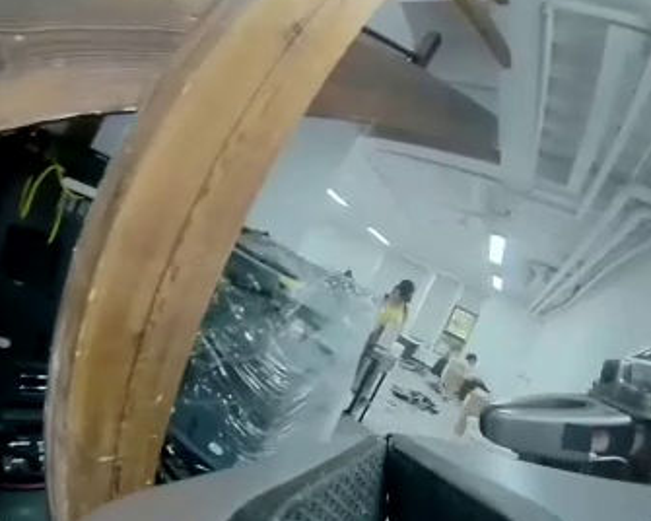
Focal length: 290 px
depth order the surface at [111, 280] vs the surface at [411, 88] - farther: The surface at [411, 88].
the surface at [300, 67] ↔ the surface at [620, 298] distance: 111.9 in.
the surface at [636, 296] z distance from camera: 56.2 in.
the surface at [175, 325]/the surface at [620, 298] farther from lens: The surface at [620, 298].
